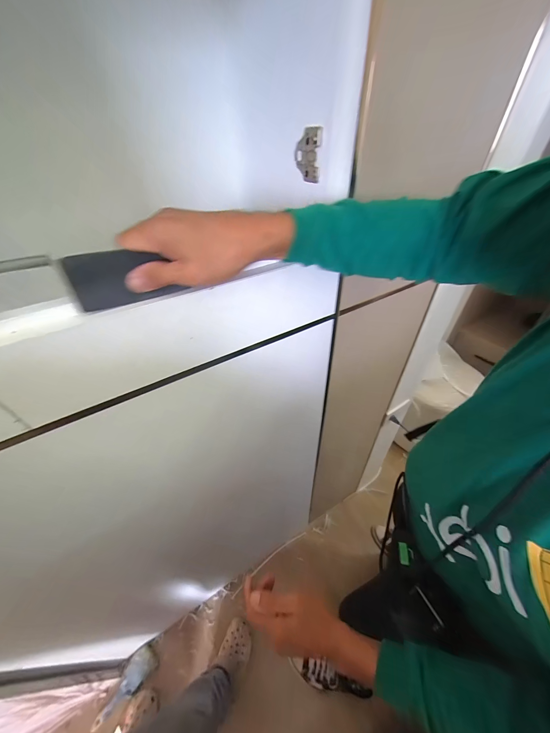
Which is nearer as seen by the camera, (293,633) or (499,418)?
(499,418)

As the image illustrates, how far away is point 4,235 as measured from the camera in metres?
0.592

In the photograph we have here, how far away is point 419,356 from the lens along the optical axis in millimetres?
1301

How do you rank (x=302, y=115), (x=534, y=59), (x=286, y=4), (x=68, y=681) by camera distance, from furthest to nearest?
(x=68, y=681), (x=534, y=59), (x=302, y=115), (x=286, y=4)

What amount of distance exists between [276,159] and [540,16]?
0.380 m

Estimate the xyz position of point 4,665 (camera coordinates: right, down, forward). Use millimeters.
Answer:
(-603, 666, 558)

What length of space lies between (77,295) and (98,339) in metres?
0.046

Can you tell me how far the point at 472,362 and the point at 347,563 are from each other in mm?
1263

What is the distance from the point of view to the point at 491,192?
25.0 cm

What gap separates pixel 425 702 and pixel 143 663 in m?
1.197

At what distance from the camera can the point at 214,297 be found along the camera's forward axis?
0.982 feet

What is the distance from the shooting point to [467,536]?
0.247 meters

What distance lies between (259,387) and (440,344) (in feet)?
3.320

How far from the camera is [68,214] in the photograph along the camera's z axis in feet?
1.939

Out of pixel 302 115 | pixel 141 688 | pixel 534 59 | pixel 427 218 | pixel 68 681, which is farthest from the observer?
pixel 141 688

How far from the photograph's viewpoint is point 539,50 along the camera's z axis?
0.355 m

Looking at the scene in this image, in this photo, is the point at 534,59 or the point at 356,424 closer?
the point at 534,59

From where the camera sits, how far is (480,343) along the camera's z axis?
127.5 centimetres

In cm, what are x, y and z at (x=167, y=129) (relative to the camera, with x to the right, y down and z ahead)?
(-20.3, -44.5, 47.1)

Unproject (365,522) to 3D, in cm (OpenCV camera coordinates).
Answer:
(44.7, 77.7, 124.2)

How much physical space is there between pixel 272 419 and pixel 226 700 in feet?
2.987

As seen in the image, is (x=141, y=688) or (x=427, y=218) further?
(x=141, y=688)

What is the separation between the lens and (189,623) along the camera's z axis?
3.369ft
